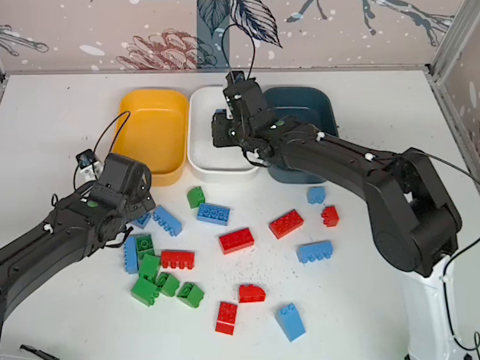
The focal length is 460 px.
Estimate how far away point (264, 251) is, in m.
0.920
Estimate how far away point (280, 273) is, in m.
0.889
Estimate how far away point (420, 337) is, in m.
0.632
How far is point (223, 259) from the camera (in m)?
0.904
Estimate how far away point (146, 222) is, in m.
0.946
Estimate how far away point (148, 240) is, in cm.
89.1
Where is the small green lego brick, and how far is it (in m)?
(196, 196), 0.974 m
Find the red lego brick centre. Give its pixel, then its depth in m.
(329, 214), 0.940 m
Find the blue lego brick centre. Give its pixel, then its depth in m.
(208, 212), 0.949 m
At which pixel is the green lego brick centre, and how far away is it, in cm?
(149, 265), 87.7 cm
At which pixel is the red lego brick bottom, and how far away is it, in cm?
(225, 322), 82.2 cm
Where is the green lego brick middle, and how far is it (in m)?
(167, 284), 0.852 m
